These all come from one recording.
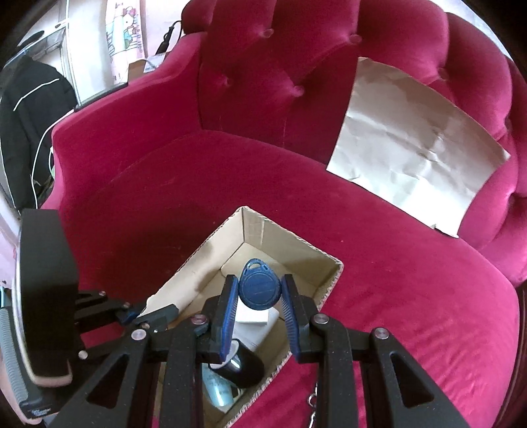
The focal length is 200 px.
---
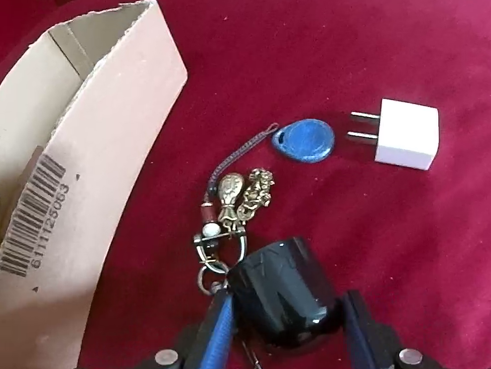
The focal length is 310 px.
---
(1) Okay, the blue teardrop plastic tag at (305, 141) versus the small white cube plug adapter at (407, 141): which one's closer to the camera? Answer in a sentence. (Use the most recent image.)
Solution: The small white cube plug adapter is closest.
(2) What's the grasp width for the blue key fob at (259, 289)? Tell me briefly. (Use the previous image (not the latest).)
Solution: 2.4 cm wide.
